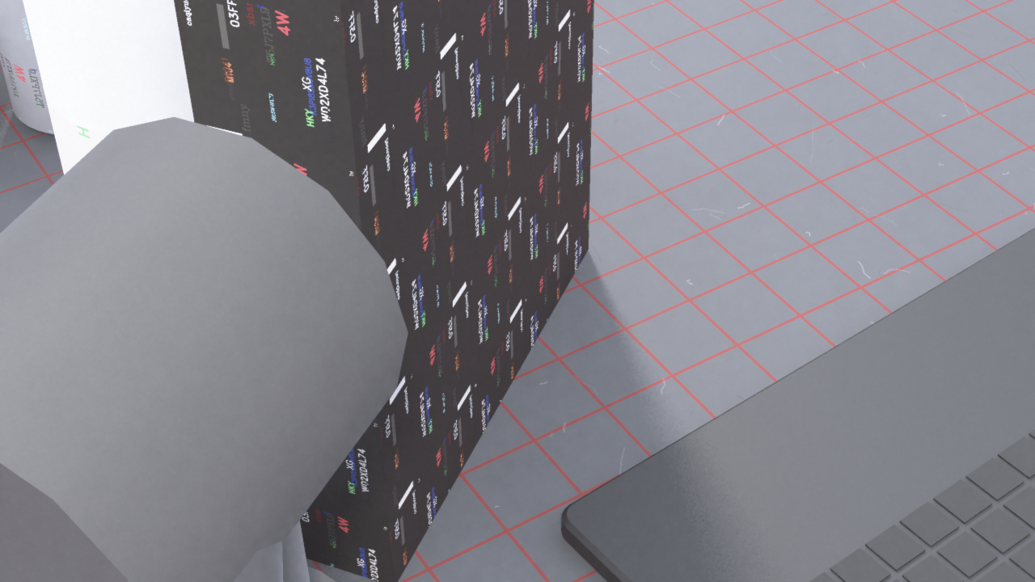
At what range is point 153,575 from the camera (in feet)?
1.003

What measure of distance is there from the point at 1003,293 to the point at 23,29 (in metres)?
0.480

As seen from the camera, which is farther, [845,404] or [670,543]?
[845,404]

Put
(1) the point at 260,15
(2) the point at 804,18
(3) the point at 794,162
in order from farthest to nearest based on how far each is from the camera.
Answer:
(2) the point at 804,18 > (3) the point at 794,162 > (1) the point at 260,15

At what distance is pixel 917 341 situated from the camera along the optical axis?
728mm

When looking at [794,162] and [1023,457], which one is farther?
[794,162]

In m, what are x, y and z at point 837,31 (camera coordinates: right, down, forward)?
(0.178, -0.144, 0.934)

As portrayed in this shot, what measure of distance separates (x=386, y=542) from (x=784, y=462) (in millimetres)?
165

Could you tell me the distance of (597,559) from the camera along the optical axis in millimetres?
644

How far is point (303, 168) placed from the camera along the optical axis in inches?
20.49

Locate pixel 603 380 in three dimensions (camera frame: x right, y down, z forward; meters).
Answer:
(0.037, 0.039, 0.730)

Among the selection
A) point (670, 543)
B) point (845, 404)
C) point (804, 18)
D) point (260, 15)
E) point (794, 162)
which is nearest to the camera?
point (260, 15)

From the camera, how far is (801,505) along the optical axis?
0.659 metres

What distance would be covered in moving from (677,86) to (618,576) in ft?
1.123

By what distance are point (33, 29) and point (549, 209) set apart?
22.8 cm

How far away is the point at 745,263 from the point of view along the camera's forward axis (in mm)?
787

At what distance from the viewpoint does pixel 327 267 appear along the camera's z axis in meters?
0.352

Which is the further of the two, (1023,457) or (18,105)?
(18,105)

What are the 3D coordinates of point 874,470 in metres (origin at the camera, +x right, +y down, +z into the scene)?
(0.143, 0.072, 0.672)

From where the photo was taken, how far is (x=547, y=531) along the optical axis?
0.666m

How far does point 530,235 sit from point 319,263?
35.3cm

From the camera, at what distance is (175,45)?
584 millimetres

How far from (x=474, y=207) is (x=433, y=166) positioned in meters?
0.054
